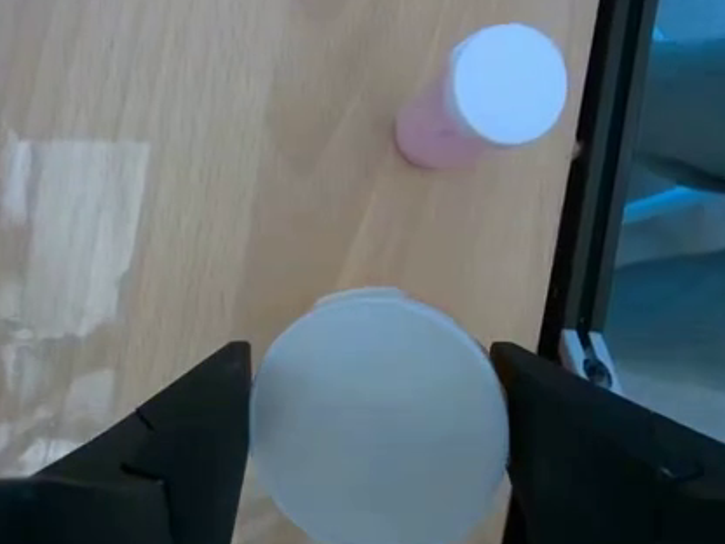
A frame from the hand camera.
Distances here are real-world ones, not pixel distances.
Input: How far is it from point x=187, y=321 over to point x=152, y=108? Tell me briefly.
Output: Somewhere around 68 mm.
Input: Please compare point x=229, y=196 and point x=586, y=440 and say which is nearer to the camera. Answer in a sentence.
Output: Point x=586, y=440 is nearer.
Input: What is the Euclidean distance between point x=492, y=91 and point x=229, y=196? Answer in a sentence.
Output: I'd say 89 mm.
